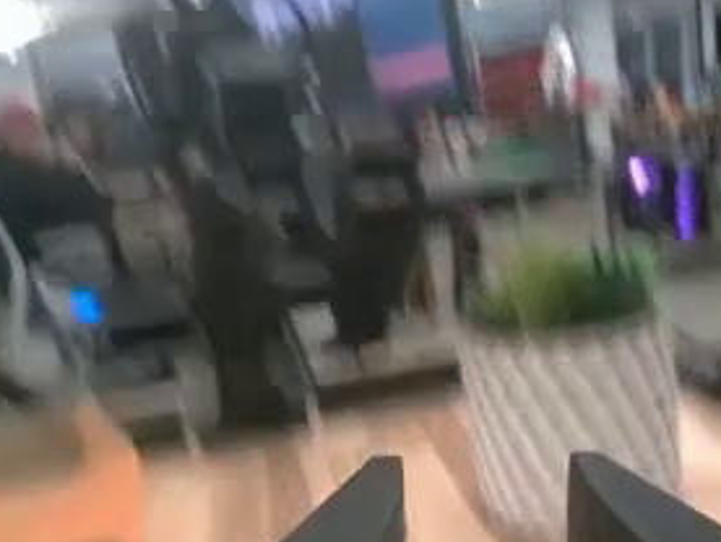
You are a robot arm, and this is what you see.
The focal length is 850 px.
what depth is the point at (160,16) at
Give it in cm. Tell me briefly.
The point at (160,16) sits 53.3 centimeters from the camera.
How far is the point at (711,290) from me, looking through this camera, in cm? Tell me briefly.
From where the picture was taken, the point at (711,290) is about 406.2 centimeters away.
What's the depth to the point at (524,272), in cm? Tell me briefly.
The range from the camera to the point at (524,272) is 48.9 centimeters.
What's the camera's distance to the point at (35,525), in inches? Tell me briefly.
The range from the camera to the point at (35,525) is 20.2 inches.
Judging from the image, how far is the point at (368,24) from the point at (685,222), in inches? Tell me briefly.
Straight-line distance, the point at (368,24) to the point at (685,222): 156.4 inches.
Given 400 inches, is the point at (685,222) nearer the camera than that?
yes
